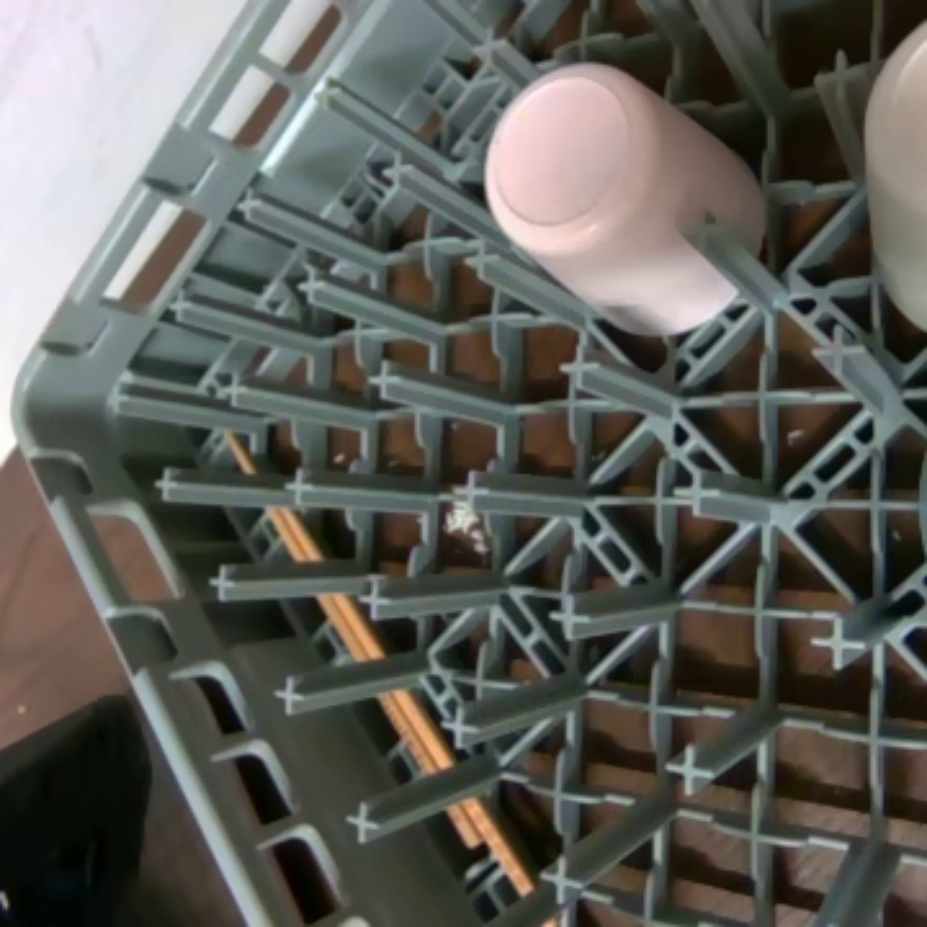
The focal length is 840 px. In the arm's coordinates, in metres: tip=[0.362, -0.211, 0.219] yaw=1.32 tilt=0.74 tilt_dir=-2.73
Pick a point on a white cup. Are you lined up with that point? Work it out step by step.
White cup: at (611, 171)
Where the gripper would land if it went straight down: (847, 641)
Gap right in the image ~ -0.045 m
Gap up in the image ~ 0.133 m
Image right, in the arm's axes = (cos(yaw), sin(yaw)) = (cos(1.32), sin(1.32)) = (0.248, 0.969)
Image up, in the arm's axes = (-sin(yaw), cos(yaw)) = (-0.969, 0.248)
Move = gap right * image right + gap up * image up = -0.045 * (0.248, 0.969) + 0.133 * (-0.969, 0.248) = (-0.140, -0.011) m
Target = tip + move = (0.362, -0.211) + (-0.140, -0.011) = (0.222, -0.222) m
Distance to move = sqrt((-0.140)**2 + (-0.011)**2) = 0.140 m
Lined up (within 0.02 m)? 0.140 >= 0.02, so no
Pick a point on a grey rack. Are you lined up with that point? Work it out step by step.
Grey rack: at (348, 230)
Where the gripper would land if it went straight down: (847, 641)
Gap right in the image ~ -0.210 m
Gap up in the image ~ 0.175 m
Image right, in the arm's axes = (cos(yaw), sin(yaw)) = (cos(1.32), sin(1.32)) = (0.248, 0.969)
Image up, in the arm's axes = (-sin(yaw), cos(yaw)) = (-0.969, 0.248)
Move = gap right * image right + gap up * image up = -0.210 * (0.248, 0.969) + 0.175 * (-0.969, 0.248) = (-0.222, -0.160) m
Target = tip + move = (0.362, -0.211) + (-0.222, -0.160) = (0.140, -0.371) m
Distance to move = sqrt((-0.222)**2 + (-0.160)**2) = 0.274 m
Lined up (within 0.02 m)? 0.274 >= 0.02, so no
